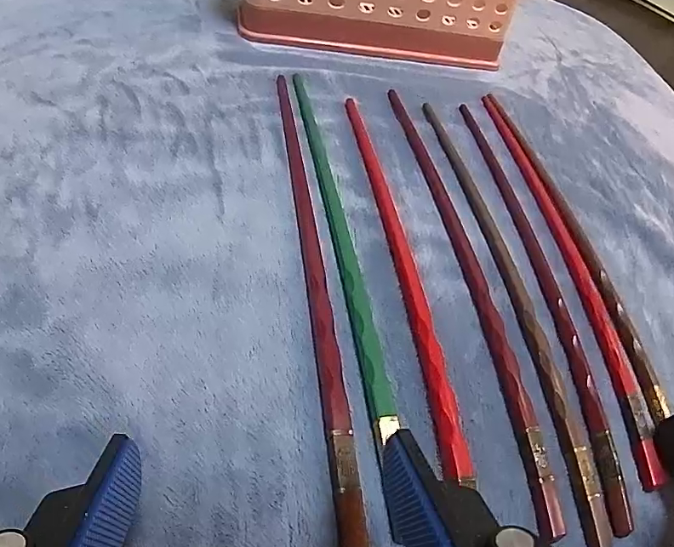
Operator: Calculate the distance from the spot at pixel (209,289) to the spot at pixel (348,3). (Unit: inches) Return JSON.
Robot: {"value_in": 8.4}
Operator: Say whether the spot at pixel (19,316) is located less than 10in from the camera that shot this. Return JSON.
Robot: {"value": true}
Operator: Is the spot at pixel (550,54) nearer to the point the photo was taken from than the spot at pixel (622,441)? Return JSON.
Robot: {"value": false}
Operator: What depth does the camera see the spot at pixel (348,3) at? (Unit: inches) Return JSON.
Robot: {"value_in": 11.5}
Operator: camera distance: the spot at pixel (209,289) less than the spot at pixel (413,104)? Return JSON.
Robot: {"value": true}
